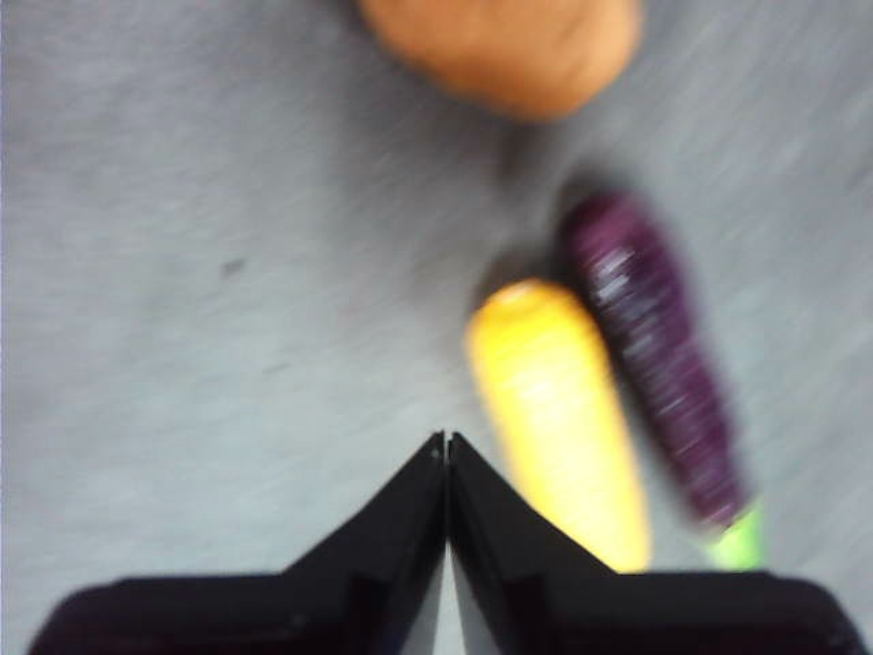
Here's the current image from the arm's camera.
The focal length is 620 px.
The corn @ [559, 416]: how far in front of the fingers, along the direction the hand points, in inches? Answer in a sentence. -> In the pointing direction, the distance still to close between the jaws and the corn @ [559, 416] is 3 inches.
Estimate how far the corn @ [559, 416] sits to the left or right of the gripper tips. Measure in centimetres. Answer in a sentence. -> The sideways correction needed to align the end effector with the corn @ [559, 416] is 4 centimetres right.
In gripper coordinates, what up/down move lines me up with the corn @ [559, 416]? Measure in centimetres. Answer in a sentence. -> In the gripper's own frame, the vertical correction needed to align with the corn @ [559, 416] is 3 centimetres down.
